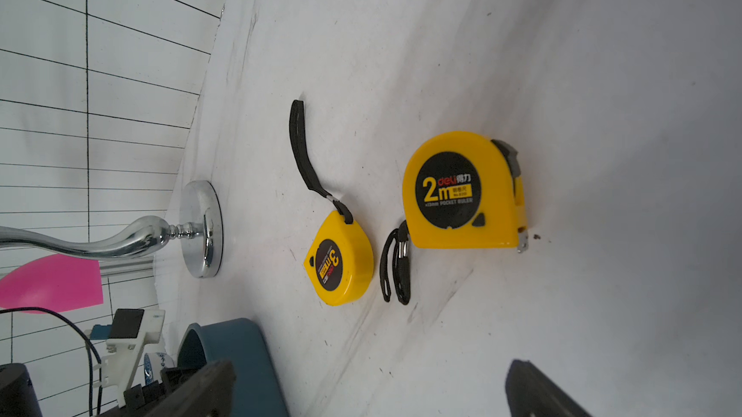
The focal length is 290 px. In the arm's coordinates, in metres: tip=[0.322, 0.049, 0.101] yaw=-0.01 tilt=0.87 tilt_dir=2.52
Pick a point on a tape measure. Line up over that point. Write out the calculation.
Tape measure: at (339, 254)
Where the gripper would land: (482, 312)
Error right in the image ≈ -0.087 m
Error up in the image ≈ 0.023 m
Image right, in the arm's axes = (cos(yaw), sin(yaw)) = (cos(-0.01), sin(-0.01)) = (1.000, -0.010)
Image up, in the arm's axes = (-sin(yaw), cos(yaw)) = (0.010, 1.000)
Move = error right * image right + error up * image up = -0.087 * (1.000, -0.010) + 0.023 * (0.010, 1.000) = (-0.087, 0.024) m
New position = tip + move = (0.322, 0.049) + (-0.087, 0.024) = (0.235, 0.073) m
Distance to move = sqrt((-0.087)^2 + 0.024^2) = 0.090 m
Lined up before moving (within 0.02 m)? 0.090 >= 0.02, so no
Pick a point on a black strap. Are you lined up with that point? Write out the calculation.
Black strap: at (297, 110)
Where the gripper would land: (482, 312)
Error right in the image ≈ -0.166 m
Error up in the image ≈ 0.137 m
Image right, in the arm's axes = (cos(yaw), sin(yaw)) = (cos(-0.01), sin(-0.01)) = (1.000, -0.010)
Image up, in the arm's axes = (-sin(yaw), cos(yaw)) = (0.010, 1.000)
Move = error right * image right + error up * image up = -0.166 * (1.000, -0.010) + 0.137 * (0.010, 1.000) = (-0.165, 0.139) m
New position = tip + move = (0.322, 0.049) + (-0.165, 0.139) = (0.157, 0.188) m
Distance to move = sqrt((-0.165)^2 + 0.139^2) = 0.216 m
Lined up (within 0.02 m)? 0.216 >= 0.02, so no
